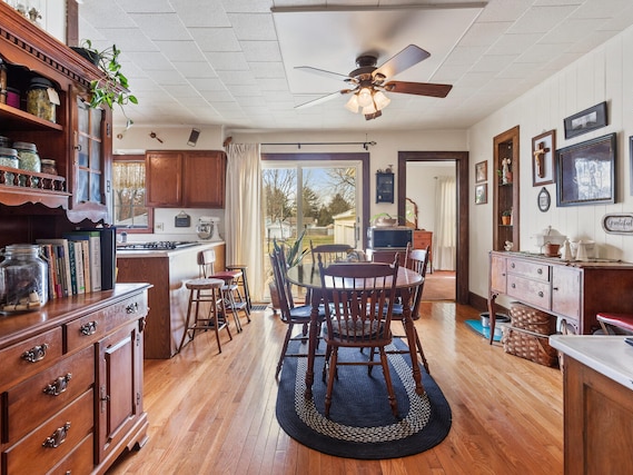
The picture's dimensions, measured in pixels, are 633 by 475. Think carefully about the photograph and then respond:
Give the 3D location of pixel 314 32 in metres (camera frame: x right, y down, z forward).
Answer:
(-0.01, -1.44, 2.47)

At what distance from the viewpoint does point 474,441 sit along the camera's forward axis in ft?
6.14

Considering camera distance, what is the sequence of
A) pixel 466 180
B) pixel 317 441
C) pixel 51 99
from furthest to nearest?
1. pixel 466 180
2. pixel 317 441
3. pixel 51 99

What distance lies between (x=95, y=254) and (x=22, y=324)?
2.04ft

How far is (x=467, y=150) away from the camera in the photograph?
5.09m

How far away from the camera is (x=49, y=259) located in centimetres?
155

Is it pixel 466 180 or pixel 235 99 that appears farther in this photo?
pixel 466 180

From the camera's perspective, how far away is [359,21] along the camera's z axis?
7.61 ft

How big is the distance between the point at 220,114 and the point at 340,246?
229 centimetres

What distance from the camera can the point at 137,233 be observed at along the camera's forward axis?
5057 millimetres

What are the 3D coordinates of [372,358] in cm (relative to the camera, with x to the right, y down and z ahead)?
(44, 96, 277)

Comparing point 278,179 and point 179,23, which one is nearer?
point 179,23

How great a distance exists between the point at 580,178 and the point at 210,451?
3.38 m

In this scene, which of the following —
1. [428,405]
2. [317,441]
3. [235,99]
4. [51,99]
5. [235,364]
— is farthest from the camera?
[235,99]

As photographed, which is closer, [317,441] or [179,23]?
[317,441]

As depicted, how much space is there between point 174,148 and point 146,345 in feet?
9.54

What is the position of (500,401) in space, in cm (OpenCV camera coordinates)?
(120, 107, 228)

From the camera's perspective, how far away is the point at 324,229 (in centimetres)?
541

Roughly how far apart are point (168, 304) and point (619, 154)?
3.79 m

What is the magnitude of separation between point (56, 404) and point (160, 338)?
1.89 metres

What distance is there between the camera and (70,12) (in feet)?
6.12

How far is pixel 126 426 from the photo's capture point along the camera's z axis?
5.72 feet

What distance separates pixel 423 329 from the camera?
12.7 ft
